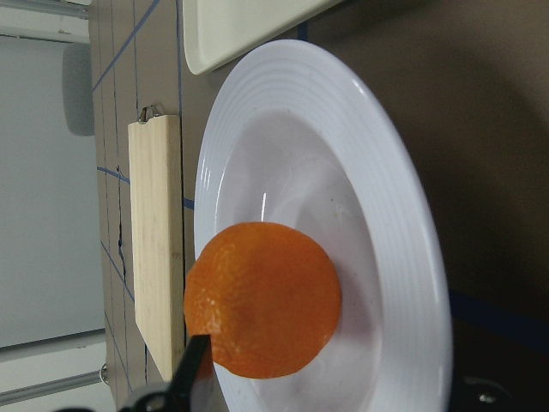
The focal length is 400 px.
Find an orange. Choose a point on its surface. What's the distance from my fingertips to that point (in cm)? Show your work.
Where the fingertips would meet: at (305, 349), depth ≈ 16.0 cm
Orange: at (267, 300), depth ≈ 15.7 cm
Forward = object depth − fingertip depth = 15.7 − 16.0 = -0.3 cm
Right of the fingertips ≈ -1.5 cm
Down from the fingertips ≈ -2.0 cm
Total distance = √(forward² + right² + down²) = √((-0.3)² + (-1.5)² + (-2.0)²) = 2.5 cm
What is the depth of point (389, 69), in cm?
16.3
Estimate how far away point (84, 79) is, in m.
1.755
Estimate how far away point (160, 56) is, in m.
0.486
